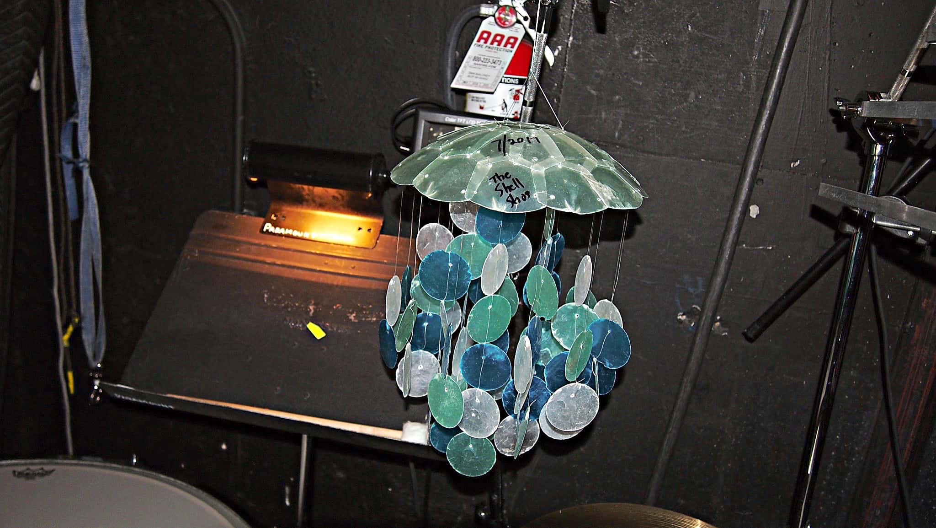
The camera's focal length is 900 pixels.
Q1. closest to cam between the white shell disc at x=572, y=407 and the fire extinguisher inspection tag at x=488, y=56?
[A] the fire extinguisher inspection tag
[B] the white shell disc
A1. B

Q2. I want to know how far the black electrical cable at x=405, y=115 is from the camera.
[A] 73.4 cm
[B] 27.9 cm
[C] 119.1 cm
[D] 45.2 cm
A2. C

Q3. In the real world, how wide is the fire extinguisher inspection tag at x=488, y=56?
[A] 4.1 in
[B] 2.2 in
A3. B

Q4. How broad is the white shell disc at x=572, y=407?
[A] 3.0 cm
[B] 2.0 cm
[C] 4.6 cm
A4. C

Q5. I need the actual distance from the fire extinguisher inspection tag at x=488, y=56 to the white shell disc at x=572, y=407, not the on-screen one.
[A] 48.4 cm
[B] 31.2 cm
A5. A

